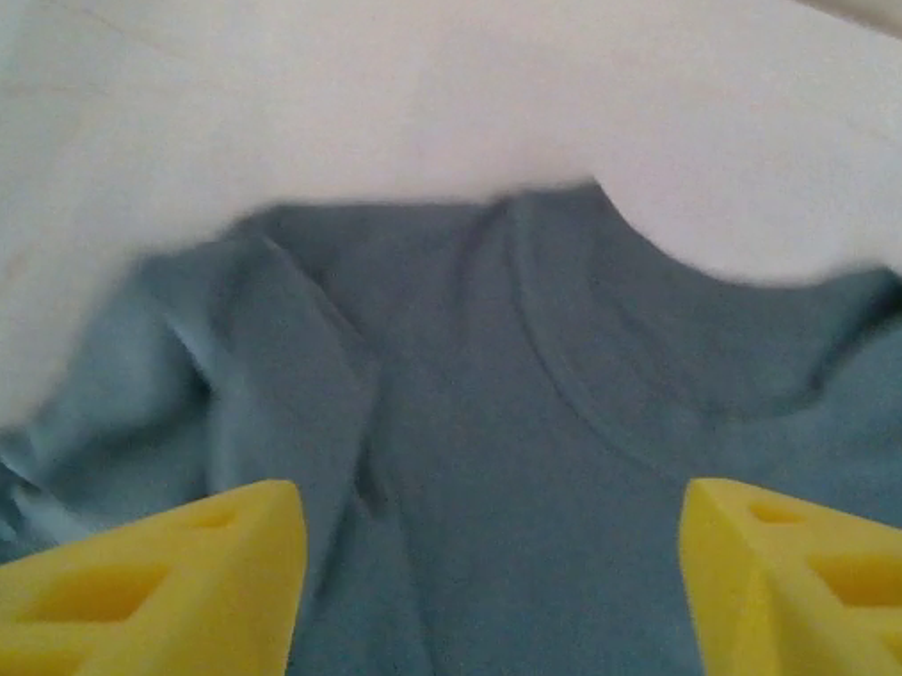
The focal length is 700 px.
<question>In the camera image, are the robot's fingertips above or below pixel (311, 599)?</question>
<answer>Above.</answer>
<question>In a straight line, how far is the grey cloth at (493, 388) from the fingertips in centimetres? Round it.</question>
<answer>19 centimetres.</answer>
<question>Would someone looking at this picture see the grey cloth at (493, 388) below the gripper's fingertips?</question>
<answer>No.</answer>
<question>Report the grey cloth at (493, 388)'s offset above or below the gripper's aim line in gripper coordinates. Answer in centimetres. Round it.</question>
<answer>10 centimetres down.</answer>
